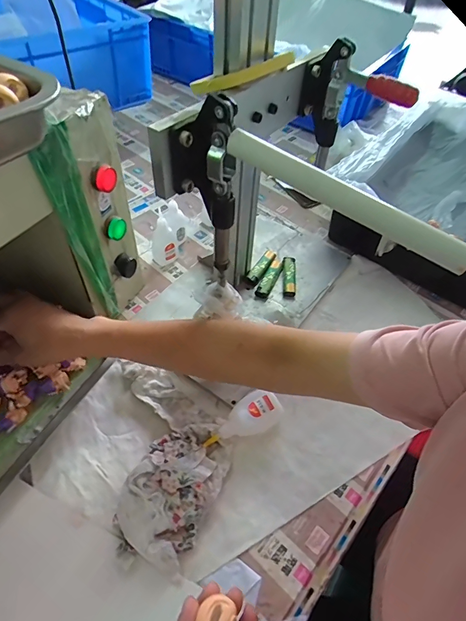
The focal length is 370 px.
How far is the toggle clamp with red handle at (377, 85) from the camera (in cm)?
43.1
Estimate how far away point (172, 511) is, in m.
0.38
